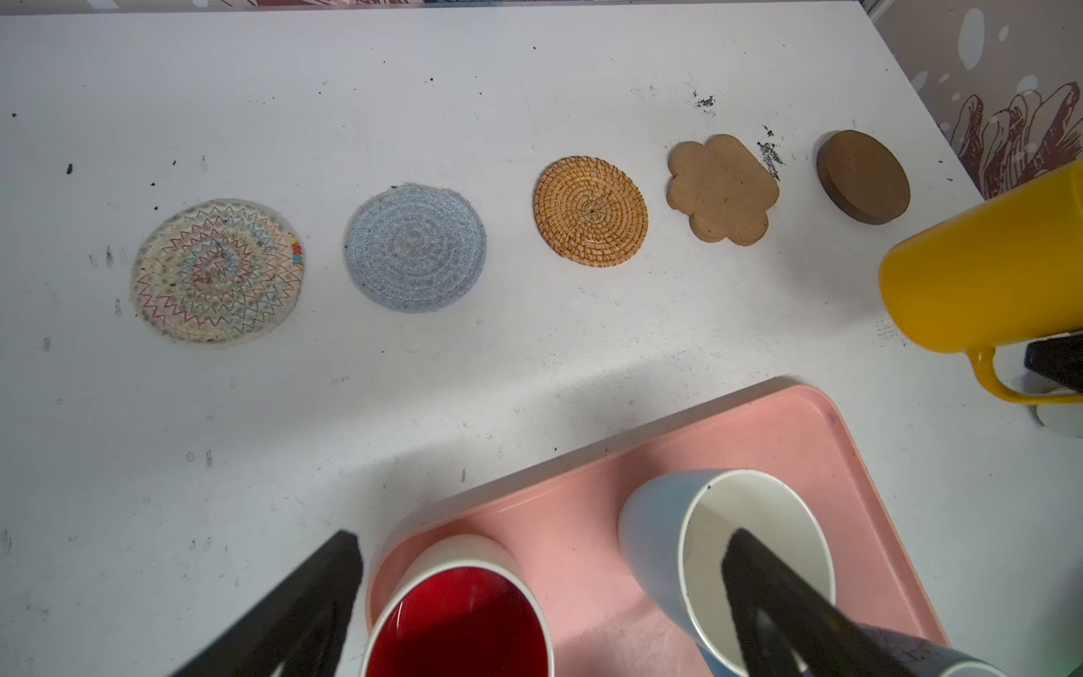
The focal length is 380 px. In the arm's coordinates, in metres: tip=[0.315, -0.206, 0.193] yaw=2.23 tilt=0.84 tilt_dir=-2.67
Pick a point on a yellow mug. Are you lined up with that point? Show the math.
Yellow mug: at (983, 280)
Spot straight below the gripper: (487, 505)
Gap right in the picture ≈ 0.270 m
Gap up in the picture ≈ 0.116 m
Picture right, in the arm's axes = (cos(yaw), sin(yaw)) = (cos(2.23), sin(2.23)) = (-0.612, 0.790)
Picture up, in the arm's axes = (-sin(yaw), cos(yaw)) = (-0.790, -0.612)
Move = gap right × picture right + gap up × picture up = 0.270 × (-0.612, 0.790) + 0.116 × (-0.790, -0.612) = (-0.257, 0.142) m
New position = tip + move = (0.315, -0.206) + (-0.257, 0.142) = (0.058, -0.064) m
Length of the move = √((-0.257)² + 0.142²) = 0.294 m
Lined up (within 0.02 m)? 0.294 ≥ 0.02, so no
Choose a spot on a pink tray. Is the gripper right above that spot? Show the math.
Pink tray: at (784, 433)
Spot straight below the gripper: (487, 505)
Gap right in the picture ≈ 0.246 m
Gap up in the picture ≈ 0.048 m
Picture right, in the arm's axes = (cos(yaw), sin(yaw)) = (cos(2.23), sin(2.23)) = (-0.612, 0.790)
Picture up, in the arm's axes = (-sin(yaw), cos(yaw)) = (-0.790, -0.612)
Move = gap right × picture right + gap up × picture up = 0.246 × (-0.612, 0.790) + 0.048 × (-0.790, -0.612) = (-0.188, 0.165) m
New position = tip + move = (0.315, -0.206) + (-0.188, 0.165) = (0.127, -0.041) m
Length of the move = √((-0.188)² + 0.165²) = 0.250 m
Lined up (within 0.02 m)? 0.250 ≥ 0.02, so no
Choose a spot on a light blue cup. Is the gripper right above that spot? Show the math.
Light blue cup: at (682, 515)
Spot straight below the gripper: (487, 505)
Gap right in the picture ≈ 0.086 m
Gap up in the picture ≈ -0.001 m
Picture right, in the arm's axes = (cos(yaw), sin(yaw)) = (cos(2.23), sin(2.23)) = (-0.612, 0.790)
Picture up, in the arm's axes = (-sin(yaw), cos(yaw)) = (-0.790, -0.612)
Move = gap right × picture right + gap up × picture up = 0.086 × (-0.612, 0.790) + (-0.001) × (-0.790, -0.612) = (-0.052, 0.069) m
New position = tip + move = (0.315, -0.206) + (-0.052, 0.069) = (0.263, -0.137) m
Length of the move = √((-0.052)² + 0.069²) = 0.086 m
Lined up (within 0.02 m)? 0.086 ≥ 0.02, so no
